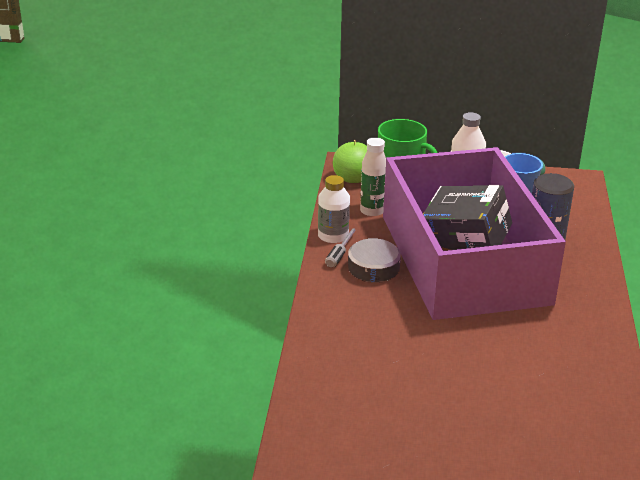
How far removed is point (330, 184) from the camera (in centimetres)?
177.4

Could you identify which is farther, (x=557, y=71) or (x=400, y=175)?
(x=557, y=71)

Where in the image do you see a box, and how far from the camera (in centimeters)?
(469, 216), 166.2 centimeters

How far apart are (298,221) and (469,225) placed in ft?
5.873

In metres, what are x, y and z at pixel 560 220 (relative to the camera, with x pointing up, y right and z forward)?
(0.032, 0.396, 1.767)

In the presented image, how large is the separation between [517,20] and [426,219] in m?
0.747

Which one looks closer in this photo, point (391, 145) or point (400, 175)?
point (400, 175)

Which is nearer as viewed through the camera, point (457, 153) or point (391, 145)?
point (457, 153)

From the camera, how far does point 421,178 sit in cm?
185.3

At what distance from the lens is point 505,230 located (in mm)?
1720

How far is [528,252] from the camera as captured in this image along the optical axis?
161.5 cm

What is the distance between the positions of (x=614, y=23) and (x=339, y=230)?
3.433 metres

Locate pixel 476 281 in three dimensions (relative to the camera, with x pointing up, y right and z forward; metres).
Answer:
(-0.063, 0.237, 1.625)

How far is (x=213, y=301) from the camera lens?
3.069 metres

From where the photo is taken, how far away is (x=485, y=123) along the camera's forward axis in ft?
7.857

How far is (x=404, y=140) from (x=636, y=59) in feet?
9.154

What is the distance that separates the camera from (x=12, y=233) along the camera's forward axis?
334.7 centimetres

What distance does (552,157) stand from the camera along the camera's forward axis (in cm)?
242.2
